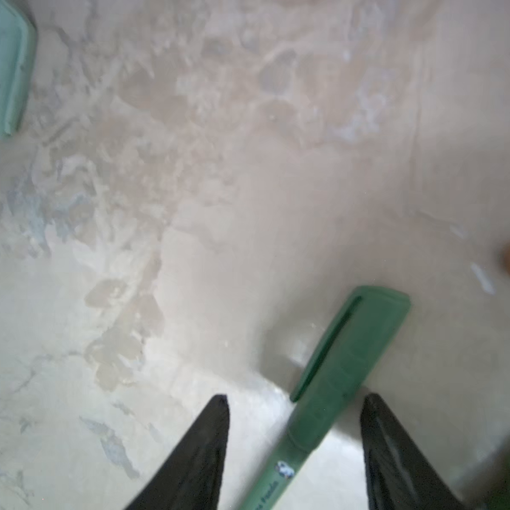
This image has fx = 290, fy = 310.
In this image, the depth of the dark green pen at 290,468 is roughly 104 mm.
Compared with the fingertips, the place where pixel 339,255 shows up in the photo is higher.
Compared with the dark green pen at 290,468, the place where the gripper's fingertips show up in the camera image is higher.
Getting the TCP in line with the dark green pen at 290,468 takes 1 mm to the left and 25 mm down.
